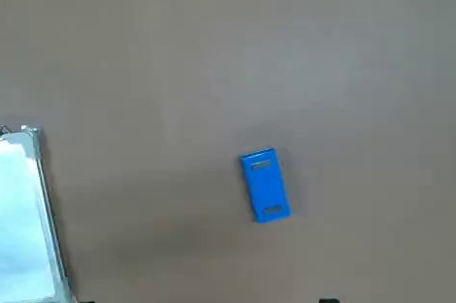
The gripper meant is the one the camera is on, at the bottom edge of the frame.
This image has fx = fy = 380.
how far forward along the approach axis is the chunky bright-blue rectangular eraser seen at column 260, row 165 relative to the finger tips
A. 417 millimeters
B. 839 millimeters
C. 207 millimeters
A. 417 millimeters
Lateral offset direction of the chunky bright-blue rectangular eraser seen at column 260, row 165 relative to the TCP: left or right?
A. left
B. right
B. right
